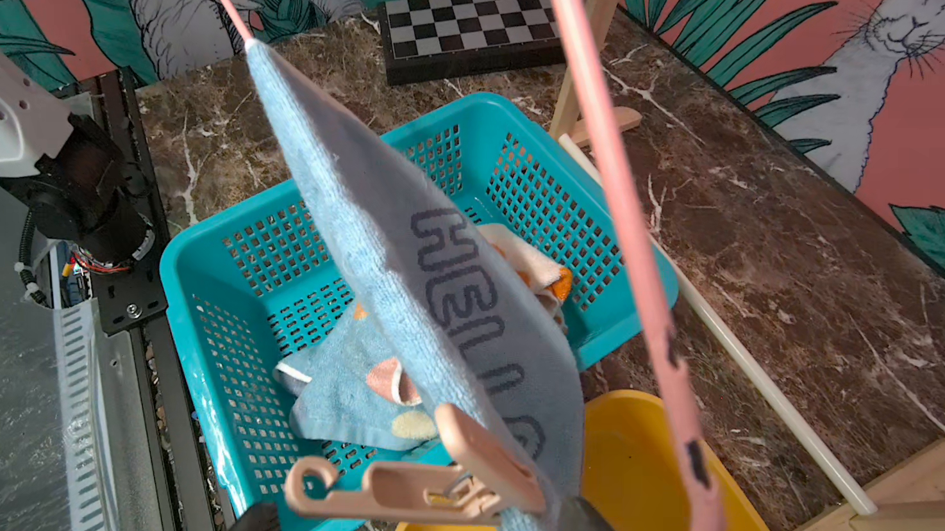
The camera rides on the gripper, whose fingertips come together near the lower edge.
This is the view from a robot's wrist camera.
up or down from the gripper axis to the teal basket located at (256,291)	down
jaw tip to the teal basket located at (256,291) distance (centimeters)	37.1
